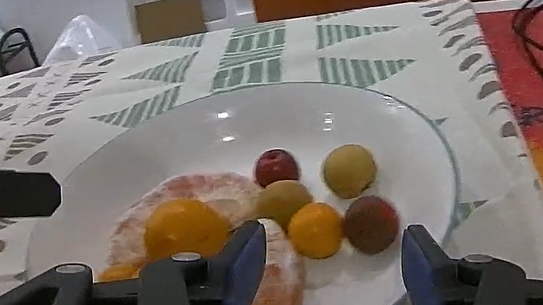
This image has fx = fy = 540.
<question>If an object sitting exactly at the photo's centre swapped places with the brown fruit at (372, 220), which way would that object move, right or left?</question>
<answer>Right</answer>
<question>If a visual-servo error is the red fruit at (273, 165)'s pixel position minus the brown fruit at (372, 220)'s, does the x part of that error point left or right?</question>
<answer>Left</answer>
